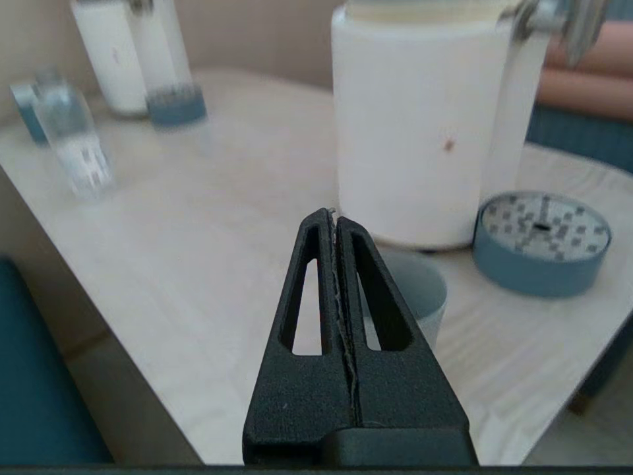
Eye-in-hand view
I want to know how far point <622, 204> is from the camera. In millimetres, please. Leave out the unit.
567

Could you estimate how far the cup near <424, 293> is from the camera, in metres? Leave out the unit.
0.307

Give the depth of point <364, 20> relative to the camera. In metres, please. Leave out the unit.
0.416

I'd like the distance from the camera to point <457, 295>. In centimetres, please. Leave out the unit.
45.4

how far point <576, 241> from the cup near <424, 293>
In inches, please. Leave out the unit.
8.9

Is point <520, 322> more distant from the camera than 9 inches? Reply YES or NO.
YES

